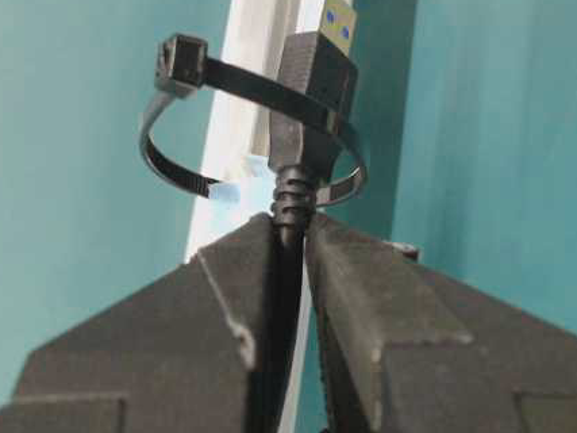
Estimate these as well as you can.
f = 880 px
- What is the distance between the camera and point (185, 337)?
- Point (185, 337) sits about 83 millimeters away.
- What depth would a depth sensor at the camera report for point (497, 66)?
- Point (497, 66) sits about 245 millimeters away.
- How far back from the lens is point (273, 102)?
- Maybe 153 millimeters.
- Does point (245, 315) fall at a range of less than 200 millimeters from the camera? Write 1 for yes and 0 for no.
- 1
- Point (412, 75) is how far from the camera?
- Estimated at 241 millimeters.
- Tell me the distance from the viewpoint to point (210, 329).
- 86 millimeters, roughly.
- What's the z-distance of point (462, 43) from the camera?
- Its depth is about 246 millimeters.
